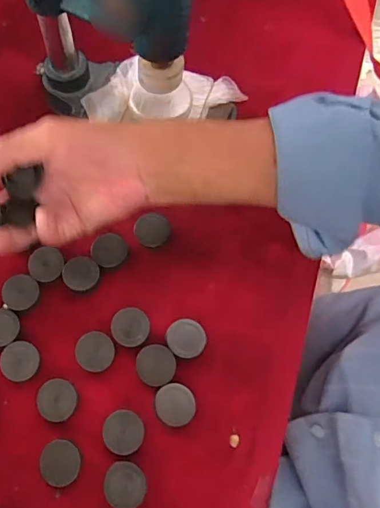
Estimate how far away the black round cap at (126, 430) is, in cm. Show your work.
Opposite edges: (123, 409), (123, 456)
True size ≈ 3.8 cm
Size in the image = 456 - 409 = 47 px
Focal length ≈ 440 px
Depth = focal length * true size / size in the image = 440 * 3.8 / 47 = 35.6 cm
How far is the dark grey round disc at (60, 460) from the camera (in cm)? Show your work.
Opposite edges: (60, 439), (60, 488)
True size ≈ 3.9 cm
Size in the image = 488 - 439 = 49 px
Depth = focal length * true size / size in the image = 440 * 3.9 / 49 = 35.0 cm
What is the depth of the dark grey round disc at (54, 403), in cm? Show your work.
Opposite edges: (57, 378), (57, 423)
True size ≈ 3.7 cm
Size in the image = 423 - 378 = 45 px
Depth = focal length * true size / size in the image = 440 * 3.7 / 45 = 36.2 cm
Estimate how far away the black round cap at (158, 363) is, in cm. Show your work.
Opposite edges: (156, 344), (156, 387)
True size ≈ 3.6 cm
Size in the image = 387 - 344 = 43 px
Depth = focal length * true size / size in the image = 440 * 3.6 / 43 = 36.8 cm
